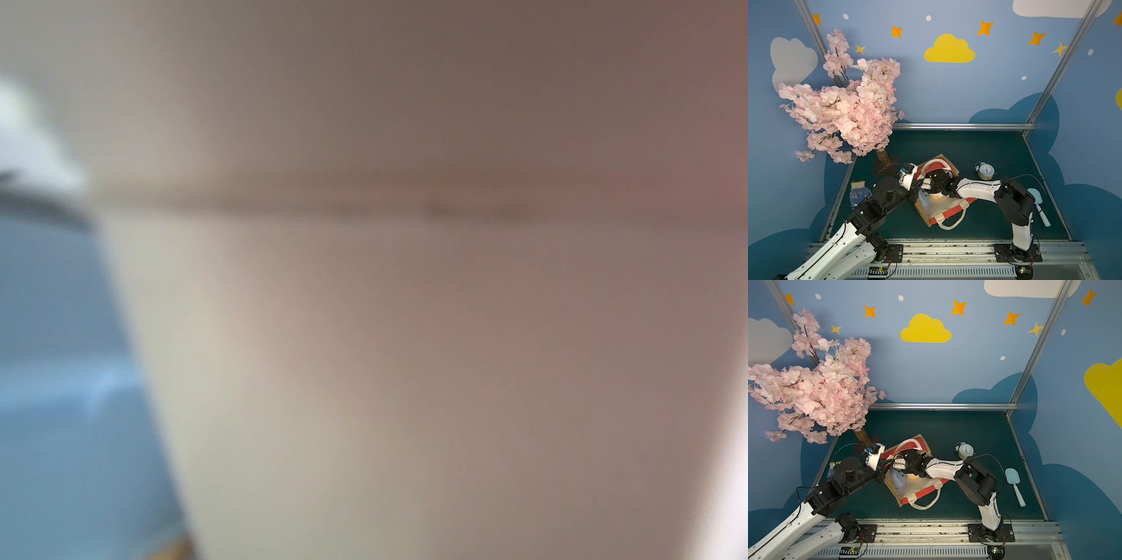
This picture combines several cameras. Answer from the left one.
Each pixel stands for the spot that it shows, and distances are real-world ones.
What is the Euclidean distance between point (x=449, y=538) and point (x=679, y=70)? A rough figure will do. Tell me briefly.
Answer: Somewhere around 0.07 m.
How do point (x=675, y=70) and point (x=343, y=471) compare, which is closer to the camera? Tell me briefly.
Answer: It looks like point (x=675, y=70) is nearer.
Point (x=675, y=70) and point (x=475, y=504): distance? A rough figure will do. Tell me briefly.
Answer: Estimated: 0.06 m.
